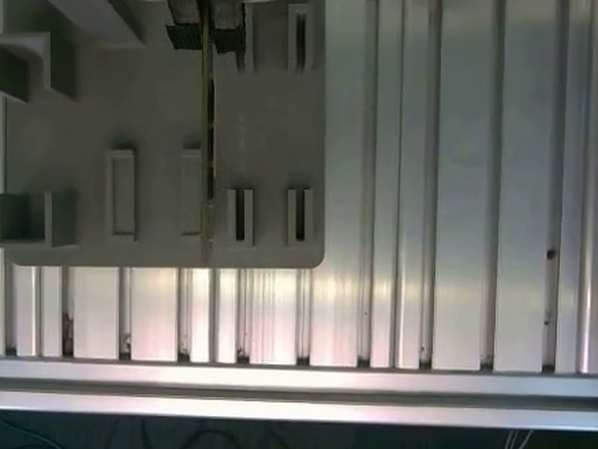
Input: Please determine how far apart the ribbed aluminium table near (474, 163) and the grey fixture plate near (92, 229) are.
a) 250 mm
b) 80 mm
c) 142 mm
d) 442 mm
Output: a
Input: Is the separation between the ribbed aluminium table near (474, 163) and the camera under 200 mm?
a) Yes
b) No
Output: b
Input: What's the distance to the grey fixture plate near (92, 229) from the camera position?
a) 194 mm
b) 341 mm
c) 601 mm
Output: b
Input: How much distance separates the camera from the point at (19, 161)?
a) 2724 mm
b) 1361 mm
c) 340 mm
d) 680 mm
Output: c
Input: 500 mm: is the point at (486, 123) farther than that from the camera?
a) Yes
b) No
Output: b
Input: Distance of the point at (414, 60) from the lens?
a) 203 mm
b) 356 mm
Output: b
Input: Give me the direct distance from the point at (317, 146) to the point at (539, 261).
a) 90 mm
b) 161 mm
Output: b
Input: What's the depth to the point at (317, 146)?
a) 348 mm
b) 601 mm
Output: a
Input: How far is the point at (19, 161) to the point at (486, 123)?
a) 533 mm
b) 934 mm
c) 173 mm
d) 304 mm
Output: d
